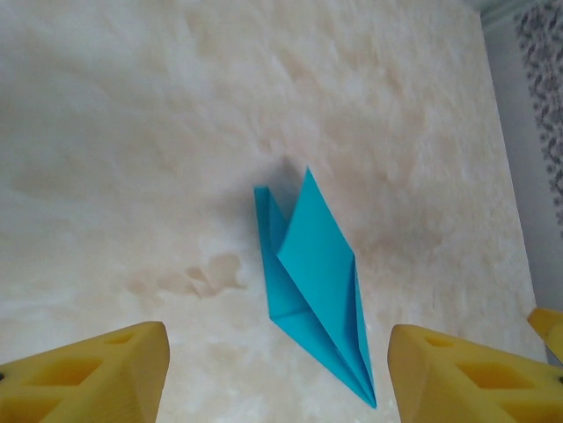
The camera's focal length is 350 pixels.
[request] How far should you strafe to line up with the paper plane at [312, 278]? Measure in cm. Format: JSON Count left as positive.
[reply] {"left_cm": -2.3}
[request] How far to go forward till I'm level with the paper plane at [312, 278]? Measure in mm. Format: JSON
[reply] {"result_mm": 122}
